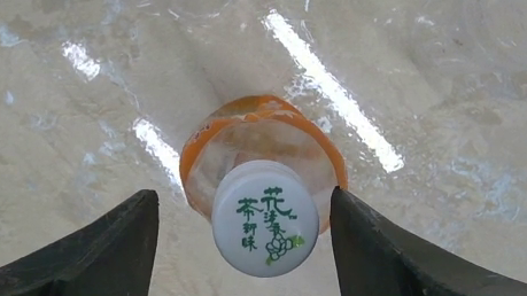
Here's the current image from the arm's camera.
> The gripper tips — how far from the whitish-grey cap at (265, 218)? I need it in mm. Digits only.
30
